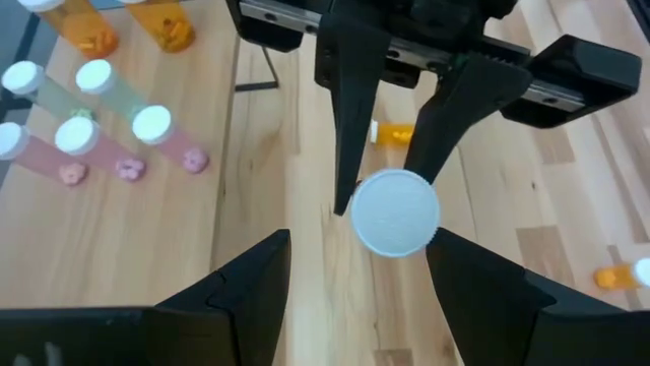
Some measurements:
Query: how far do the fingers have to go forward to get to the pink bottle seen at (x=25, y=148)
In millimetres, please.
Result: 124 millimetres.
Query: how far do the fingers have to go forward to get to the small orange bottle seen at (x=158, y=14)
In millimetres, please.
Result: 218 millimetres.
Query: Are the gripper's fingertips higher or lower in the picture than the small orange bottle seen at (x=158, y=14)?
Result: Lower.
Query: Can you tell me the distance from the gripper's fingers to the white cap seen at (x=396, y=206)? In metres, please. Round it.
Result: 0.02 metres.
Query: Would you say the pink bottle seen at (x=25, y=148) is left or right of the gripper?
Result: Left.
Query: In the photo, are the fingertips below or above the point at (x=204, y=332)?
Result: Above.
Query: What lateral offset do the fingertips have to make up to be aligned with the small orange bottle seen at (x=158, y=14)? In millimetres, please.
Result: 157 millimetres to the left.
